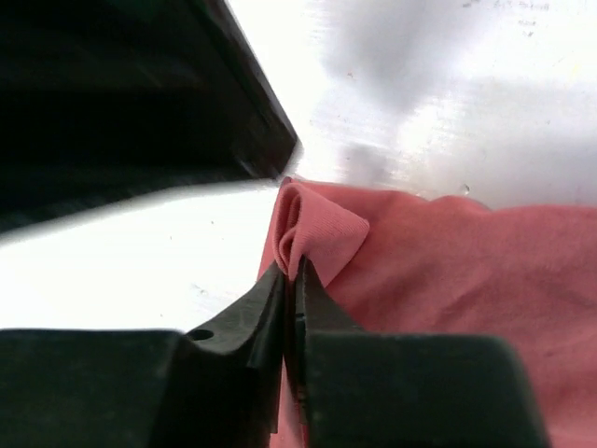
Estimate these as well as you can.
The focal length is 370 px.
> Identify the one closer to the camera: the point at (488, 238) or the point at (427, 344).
the point at (427, 344)
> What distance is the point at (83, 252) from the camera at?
Roughly 22.8 cm.
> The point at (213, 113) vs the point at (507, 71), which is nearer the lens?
The point at (213, 113) is closest.
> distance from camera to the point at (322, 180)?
It's about 16.0 cm away.
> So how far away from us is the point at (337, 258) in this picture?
Looks like 14.7 cm.
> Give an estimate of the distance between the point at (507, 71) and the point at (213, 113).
Somewhere around 11.2 cm.
